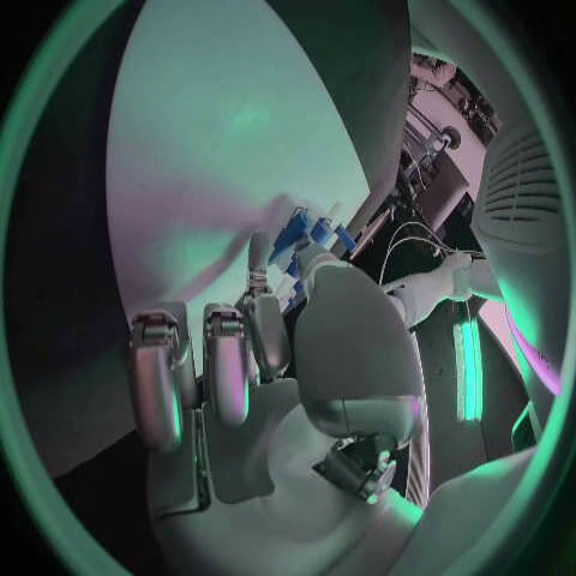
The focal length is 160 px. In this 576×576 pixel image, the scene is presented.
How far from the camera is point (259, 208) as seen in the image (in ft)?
0.34

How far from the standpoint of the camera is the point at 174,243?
7.4 cm

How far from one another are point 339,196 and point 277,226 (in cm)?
10.2

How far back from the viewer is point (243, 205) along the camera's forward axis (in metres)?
0.09

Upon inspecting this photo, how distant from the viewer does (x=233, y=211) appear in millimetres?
90

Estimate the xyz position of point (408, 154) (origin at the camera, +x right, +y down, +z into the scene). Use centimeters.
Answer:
(99.4, -85.4, 89.1)

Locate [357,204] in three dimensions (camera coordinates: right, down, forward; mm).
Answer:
(138, -126, 273)

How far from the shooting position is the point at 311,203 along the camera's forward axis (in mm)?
149

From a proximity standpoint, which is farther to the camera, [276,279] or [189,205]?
[276,279]

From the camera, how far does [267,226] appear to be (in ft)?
0.41

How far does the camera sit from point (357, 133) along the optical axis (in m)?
0.12

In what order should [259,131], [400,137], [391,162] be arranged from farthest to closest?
[391,162]
[400,137]
[259,131]

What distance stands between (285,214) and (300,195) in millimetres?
19

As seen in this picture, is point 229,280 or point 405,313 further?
point 405,313

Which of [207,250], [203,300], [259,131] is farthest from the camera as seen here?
[203,300]

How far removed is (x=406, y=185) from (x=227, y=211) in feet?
2.51

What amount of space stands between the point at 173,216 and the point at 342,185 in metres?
0.18

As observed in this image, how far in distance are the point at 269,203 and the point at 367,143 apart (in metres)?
0.14

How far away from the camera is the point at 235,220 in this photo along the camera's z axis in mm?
97

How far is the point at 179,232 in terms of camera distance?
7.2 cm

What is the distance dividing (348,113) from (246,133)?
0.09 meters

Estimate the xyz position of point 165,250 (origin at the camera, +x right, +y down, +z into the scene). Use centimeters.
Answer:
(-6.3, -1.6, 7.1)

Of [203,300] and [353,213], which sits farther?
[353,213]
